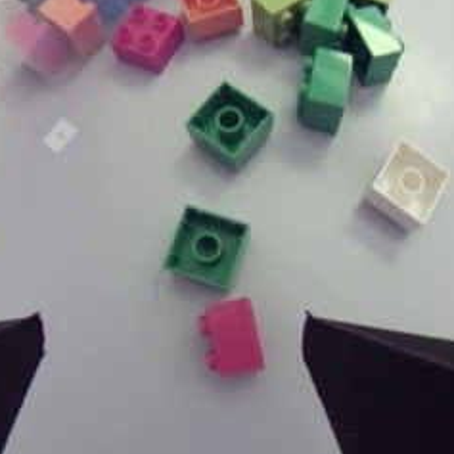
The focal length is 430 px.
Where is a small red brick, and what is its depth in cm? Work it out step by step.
Pixel: (230, 334)
Edges: (209, 342), (258, 332)
Span in the image = √((258 − 209)² + (342 − 332)²) = 50 px
Real span ≈ 2.1 cm
Depth = focal length × real span ÷ span in the image = 430 × 2.1 ÷ 50 = 18.1 cm
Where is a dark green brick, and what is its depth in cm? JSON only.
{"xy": [205, 248], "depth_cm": 20.6}
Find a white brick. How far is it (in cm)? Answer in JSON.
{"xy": [407, 184], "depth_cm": 18.5}
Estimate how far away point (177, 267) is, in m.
0.21
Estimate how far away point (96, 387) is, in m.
0.21
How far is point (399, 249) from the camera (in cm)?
19.7
